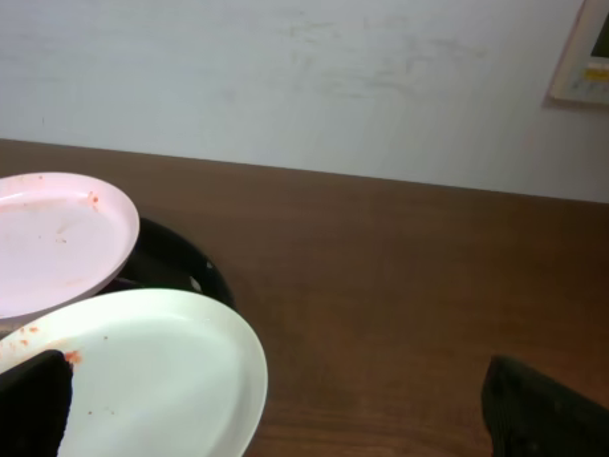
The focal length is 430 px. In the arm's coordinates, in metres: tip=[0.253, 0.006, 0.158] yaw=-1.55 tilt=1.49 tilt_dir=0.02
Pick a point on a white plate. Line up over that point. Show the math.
White plate: at (165, 352)
Where the gripper would land: below the picture
Gap right in the picture: about -0.063 m
Gap up in the picture: about 0.143 m
Picture right, in the arm's axes = (cos(yaw), sin(yaw)) = (cos(-1.55), sin(-1.55)) = (0.021, -1.000)
Picture up, in the arm's axes = (-sin(yaw), cos(yaw)) = (1.000, 0.021)
Move = gap right * picture right + gap up * picture up = -0.063 * (0.021, -1.000) + 0.143 * (1.000, 0.021) = (0.142, 0.066) m
Target = tip + move = (0.253, 0.006) + (0.142, 0.066) = (0.395, 0.072) m
Length of the move = sqrt(0.142^2 + 0.066^2) = 0.157 m
Already lined up (within 0.02 m)? 0.157 >= 0.02, so no
